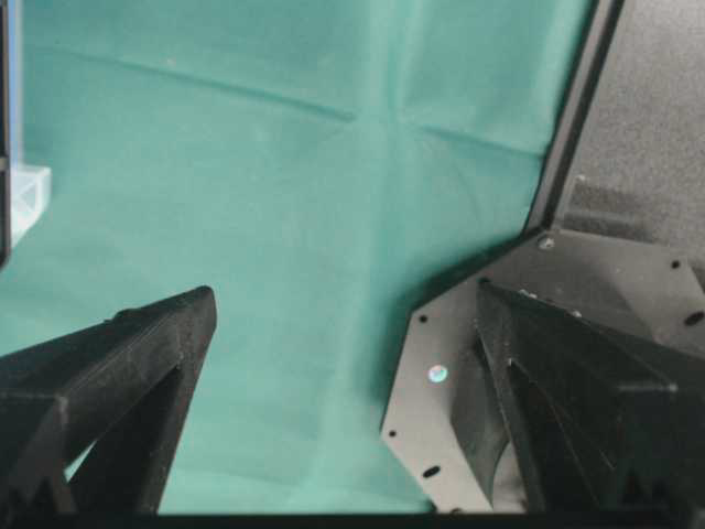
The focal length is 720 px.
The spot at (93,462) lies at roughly 4.8 inches from the camera.
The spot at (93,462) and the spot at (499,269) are 11.8 inches apart.
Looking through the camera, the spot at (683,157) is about 15.6 inches away.
